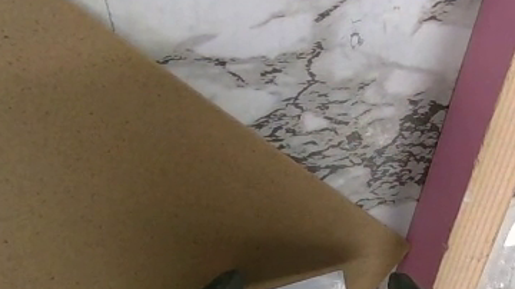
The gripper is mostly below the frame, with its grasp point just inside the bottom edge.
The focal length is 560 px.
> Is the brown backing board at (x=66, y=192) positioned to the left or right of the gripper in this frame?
left
